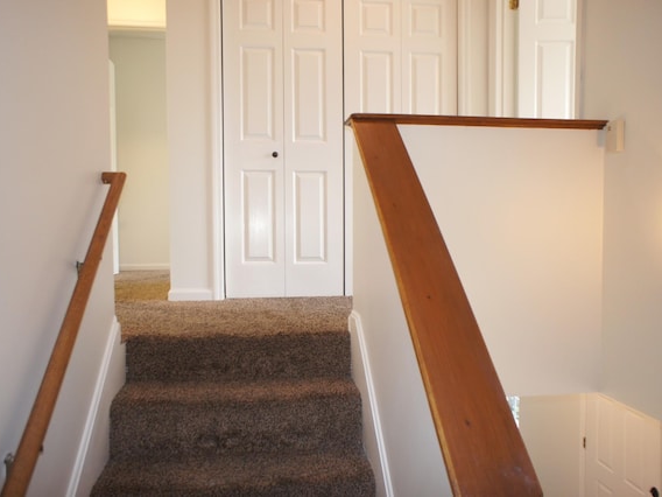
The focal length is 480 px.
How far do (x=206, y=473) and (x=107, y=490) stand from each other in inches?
13.3

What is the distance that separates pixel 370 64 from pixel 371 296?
6.45 feet

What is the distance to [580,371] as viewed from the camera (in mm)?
2161

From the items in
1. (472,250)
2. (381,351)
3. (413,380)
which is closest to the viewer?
(413,380)

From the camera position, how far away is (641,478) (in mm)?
2538

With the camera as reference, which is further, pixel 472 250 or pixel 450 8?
pixel 450 8

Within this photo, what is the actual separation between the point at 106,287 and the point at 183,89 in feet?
5.08

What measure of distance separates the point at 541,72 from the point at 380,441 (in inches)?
92.1

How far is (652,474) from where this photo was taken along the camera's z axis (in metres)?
2.48

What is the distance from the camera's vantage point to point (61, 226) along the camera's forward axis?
1.58 m

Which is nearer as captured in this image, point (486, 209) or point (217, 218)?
point (486, 209)

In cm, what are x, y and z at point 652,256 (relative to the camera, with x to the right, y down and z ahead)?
(126, 3, 188)

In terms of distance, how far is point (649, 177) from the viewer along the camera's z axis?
187cm

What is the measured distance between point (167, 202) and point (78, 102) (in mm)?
3192

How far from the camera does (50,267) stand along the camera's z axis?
4.94ft

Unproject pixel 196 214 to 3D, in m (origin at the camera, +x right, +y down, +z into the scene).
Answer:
(-0.86, -0.22, 3.04)

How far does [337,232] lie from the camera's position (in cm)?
321

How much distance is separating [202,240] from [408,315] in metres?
2.26

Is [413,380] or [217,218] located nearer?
[413,380]

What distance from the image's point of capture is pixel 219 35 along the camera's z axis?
3010 millimetres

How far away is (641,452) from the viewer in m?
2.53

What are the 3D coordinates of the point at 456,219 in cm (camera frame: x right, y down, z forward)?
(53, -12, 203)

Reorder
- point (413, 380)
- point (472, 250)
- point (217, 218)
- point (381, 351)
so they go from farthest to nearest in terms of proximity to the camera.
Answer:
point (217, 218) → point (472, 250) → point (381, 351) → point (413, 380)
